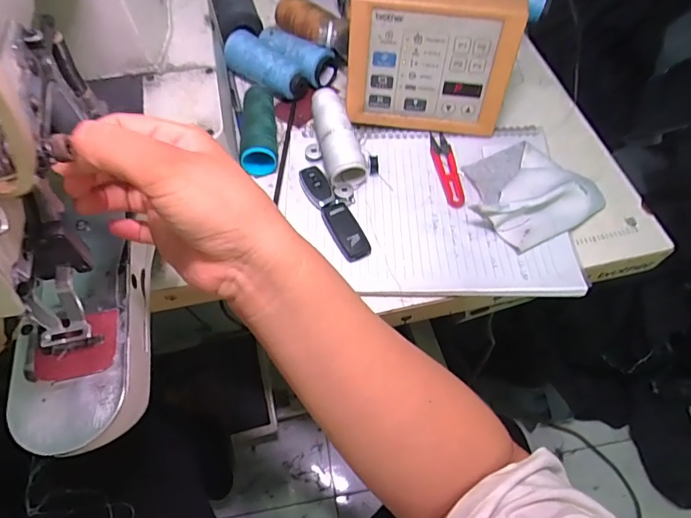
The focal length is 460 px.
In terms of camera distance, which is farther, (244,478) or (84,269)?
(244,478)

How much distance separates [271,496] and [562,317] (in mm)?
731

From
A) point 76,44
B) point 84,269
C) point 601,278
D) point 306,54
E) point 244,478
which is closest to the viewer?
point 84,269

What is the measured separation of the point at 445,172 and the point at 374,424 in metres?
0.319

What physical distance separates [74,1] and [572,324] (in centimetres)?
95.0

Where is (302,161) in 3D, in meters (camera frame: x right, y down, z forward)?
(-0.049, -0.111, 0.524)

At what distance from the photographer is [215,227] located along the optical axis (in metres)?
0.229

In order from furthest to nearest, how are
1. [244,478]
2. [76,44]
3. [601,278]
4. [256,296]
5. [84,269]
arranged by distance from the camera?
[244,478], [601,278], [76,44], [84,269], [256,296]

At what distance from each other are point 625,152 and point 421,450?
888 millimetres

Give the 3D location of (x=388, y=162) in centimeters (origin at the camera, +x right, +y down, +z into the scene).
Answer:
(4.9, -11.0, 52.6)

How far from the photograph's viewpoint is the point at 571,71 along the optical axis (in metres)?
0.997

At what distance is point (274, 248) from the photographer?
0.801ft

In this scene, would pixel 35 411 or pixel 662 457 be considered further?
pixel 662 457

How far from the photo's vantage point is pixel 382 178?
51.4cm

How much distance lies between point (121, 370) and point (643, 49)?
1116mm

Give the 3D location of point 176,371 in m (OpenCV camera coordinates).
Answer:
(-0.343, 0.229, 0.938)

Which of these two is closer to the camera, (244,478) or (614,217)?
(614,217)

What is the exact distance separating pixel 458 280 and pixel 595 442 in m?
0.885

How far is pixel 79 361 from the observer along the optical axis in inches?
11.57

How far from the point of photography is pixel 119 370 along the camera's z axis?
29.3 cm

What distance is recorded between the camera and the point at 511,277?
0.453m

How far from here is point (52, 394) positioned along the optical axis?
28.4cm

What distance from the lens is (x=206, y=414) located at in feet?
3.047
